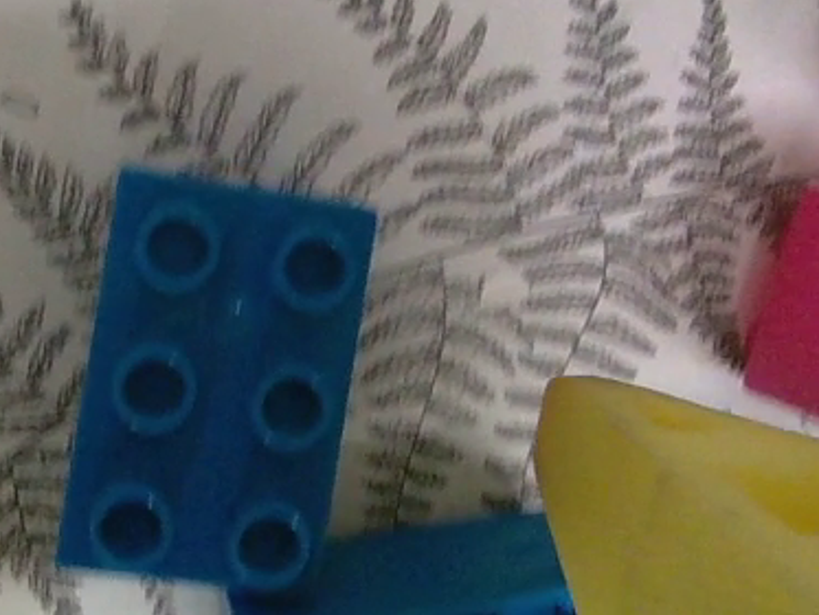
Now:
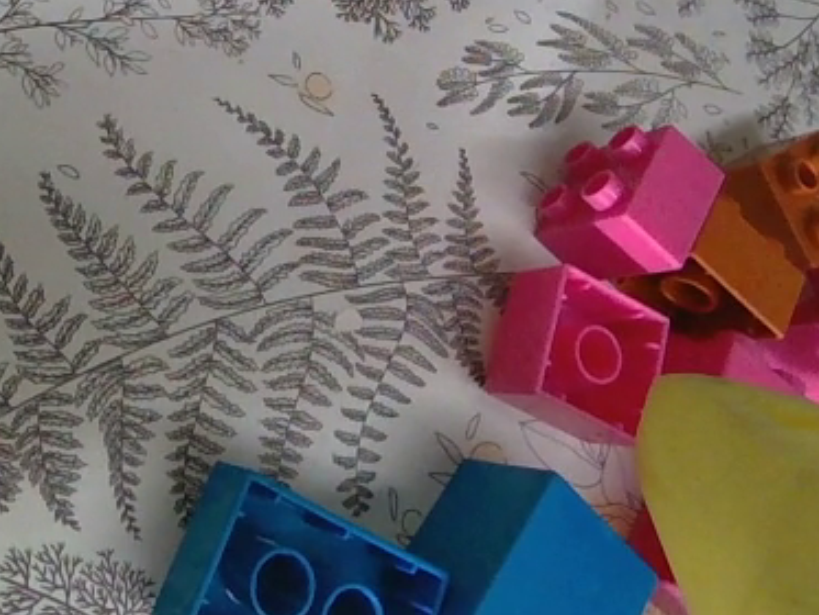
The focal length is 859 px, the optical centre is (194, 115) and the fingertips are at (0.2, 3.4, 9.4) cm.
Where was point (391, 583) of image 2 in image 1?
out of view
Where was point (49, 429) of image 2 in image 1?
[32, 500]
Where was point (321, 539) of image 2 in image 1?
out of view
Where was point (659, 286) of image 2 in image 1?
out of view
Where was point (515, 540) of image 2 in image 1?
out of view
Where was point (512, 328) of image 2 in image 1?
[796, 283]
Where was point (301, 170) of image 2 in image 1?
[418, 49]
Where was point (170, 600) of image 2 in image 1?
out of view
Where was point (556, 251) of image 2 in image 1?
out of view
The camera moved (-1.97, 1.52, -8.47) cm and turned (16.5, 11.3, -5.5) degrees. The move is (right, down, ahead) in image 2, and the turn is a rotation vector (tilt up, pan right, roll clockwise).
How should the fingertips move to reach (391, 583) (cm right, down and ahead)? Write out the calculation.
Same point in image 1: out of view, so can't triangulate
Estimated depth: about 17.0 cm
Right of the camera: about 4.0 cm
Down from the camera: about 9.4 cm
Offset = (right, down, depth) - fingertips = (4.0, 9.4, 17.0) - (0.2, 3.4, 9.4) = (3.8, 6.0, 7.6) cm
Between the fingers? no
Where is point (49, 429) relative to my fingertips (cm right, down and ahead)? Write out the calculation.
Same point in image 1: (32, 500)
Lens distortion: small
With the camera's turn undone = (32, 500) rotated by (-16.5, -11.3, 5.5) degrees = (-271, 865)
Disparity in y = 865 - 429 = 436 px
Pixels from centre = 865 - 115 = 750 px
Depth = (focal length * move down - pixels from centre * move ahead) / disparity = (859 * 1.52 - 750 * (-8.47)) / 436 = (1305.68 - (-6352.5)) / 436 = 7658.18 / 436 = 17.6 cm
Right of the camera = (x - centre x) * depth / focal length = (49 - 194) * 17.6 / 859 = -3.0 cm
Down from the camera = (y - centre y) * depth / focal length = (429 - 115) * 17.6 / 859 = 6.4 cm
Offset = (right, down, depth) - fingertips = (-3.0, 6.4, 17.6) - (0.2, 3.4, 9.4) = (-3.2, 3.0, 8.2) cm
Between the fingers? no
